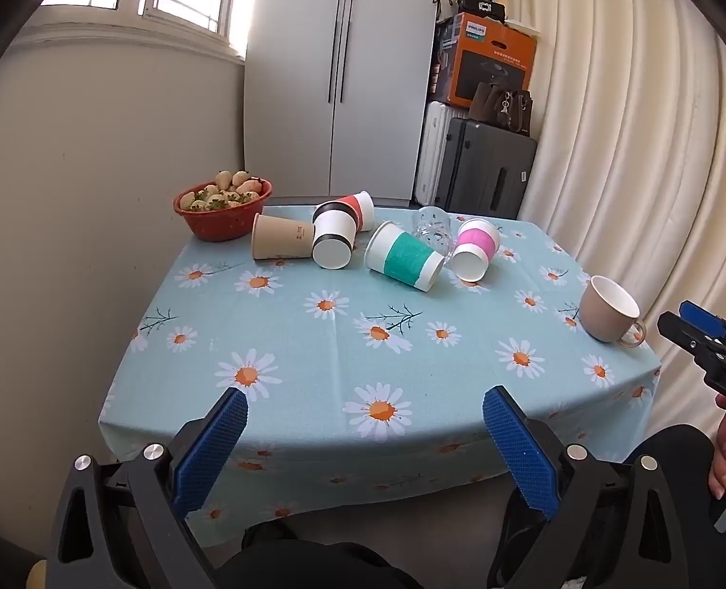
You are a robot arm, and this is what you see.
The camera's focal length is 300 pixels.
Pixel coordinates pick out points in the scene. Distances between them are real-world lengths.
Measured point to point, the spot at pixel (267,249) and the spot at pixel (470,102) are 136.4 cm apart.
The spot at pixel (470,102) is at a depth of 118.4 cm.
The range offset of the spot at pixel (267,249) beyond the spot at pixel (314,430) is 17.3 cm.
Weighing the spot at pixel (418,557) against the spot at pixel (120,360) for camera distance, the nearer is the spot at pixel (418,557).
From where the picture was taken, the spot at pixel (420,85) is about 134.2 cm away.
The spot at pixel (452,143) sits 127.7 cm from the camera.
